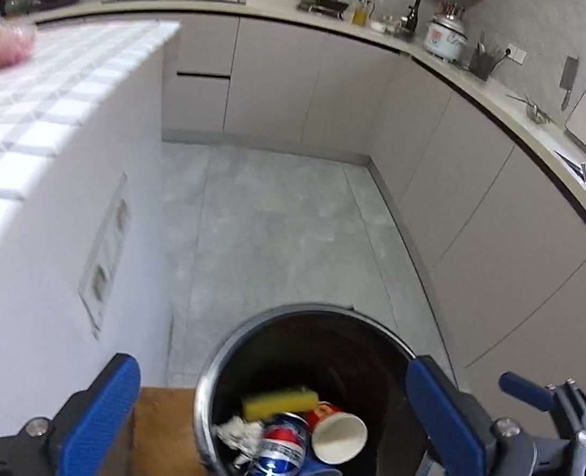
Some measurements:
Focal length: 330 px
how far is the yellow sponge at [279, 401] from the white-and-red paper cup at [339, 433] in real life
Roughly 0.099 m.
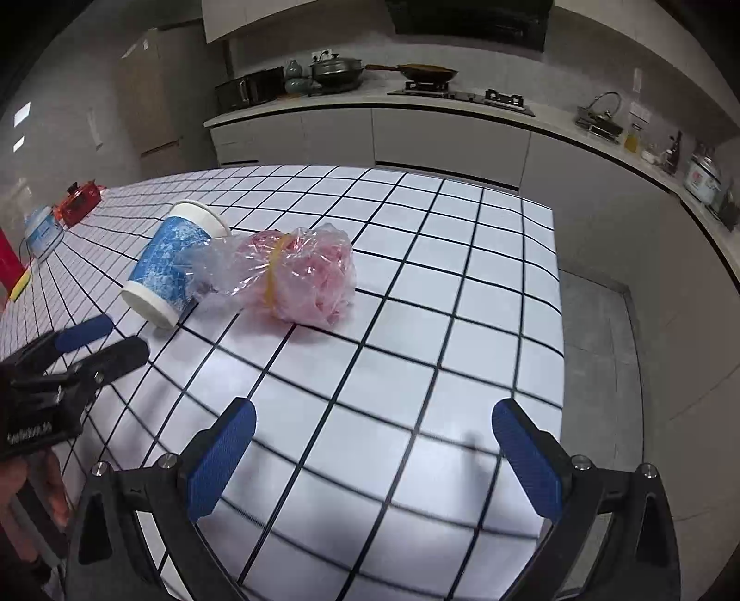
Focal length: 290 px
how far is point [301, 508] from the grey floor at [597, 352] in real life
Roughly 1.469 m.
